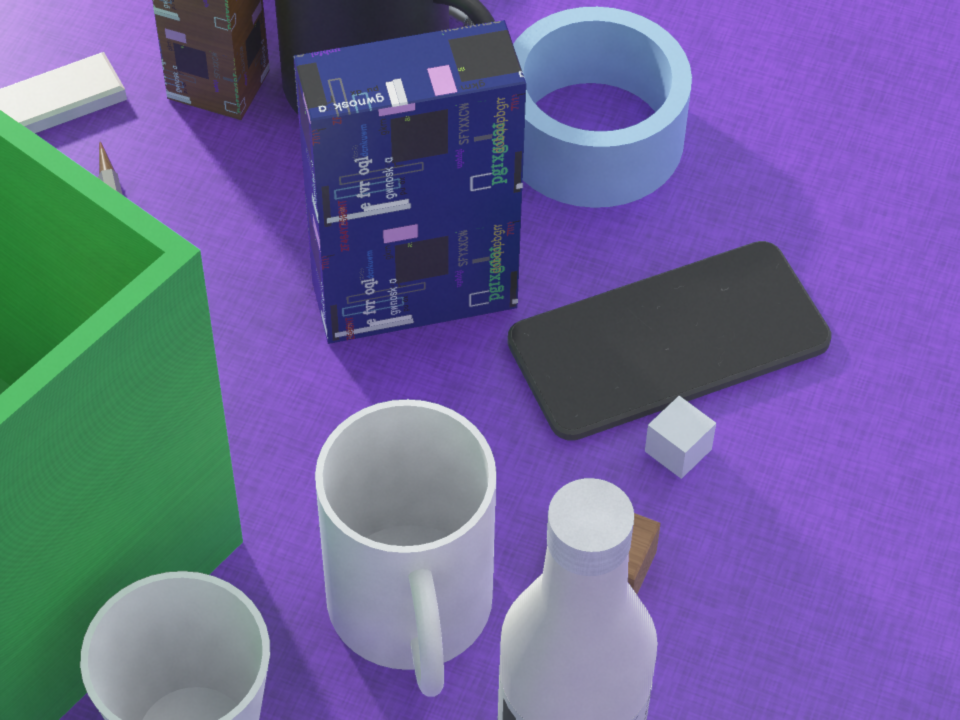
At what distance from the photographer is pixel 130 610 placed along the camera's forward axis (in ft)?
3.135

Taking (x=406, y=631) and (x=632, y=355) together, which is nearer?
(x=406, y=631)

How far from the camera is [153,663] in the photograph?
98.7cm

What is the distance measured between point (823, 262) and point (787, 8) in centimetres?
17.7

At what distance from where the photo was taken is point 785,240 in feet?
3.813

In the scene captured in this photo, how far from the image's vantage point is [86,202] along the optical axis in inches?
35.25

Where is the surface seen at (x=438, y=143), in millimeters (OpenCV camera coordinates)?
(-19, -97, 1018)

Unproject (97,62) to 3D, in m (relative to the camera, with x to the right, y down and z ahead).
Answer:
(-0.203, -0.158, 1.212)

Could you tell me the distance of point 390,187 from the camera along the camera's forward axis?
1035 mm

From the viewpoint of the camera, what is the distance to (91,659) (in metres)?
0.935

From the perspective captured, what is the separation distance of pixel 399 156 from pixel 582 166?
0.156 m

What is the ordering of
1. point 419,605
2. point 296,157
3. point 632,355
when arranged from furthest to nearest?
point 296,157, point 632,355, point 419,605

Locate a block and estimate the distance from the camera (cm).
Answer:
[680, 437], 106.5 cm

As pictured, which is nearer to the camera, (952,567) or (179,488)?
(179,488)

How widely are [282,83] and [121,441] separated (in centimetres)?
35.6

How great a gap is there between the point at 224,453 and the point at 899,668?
31.6cm

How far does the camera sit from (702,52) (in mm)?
1236

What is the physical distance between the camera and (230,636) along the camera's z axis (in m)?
0.972
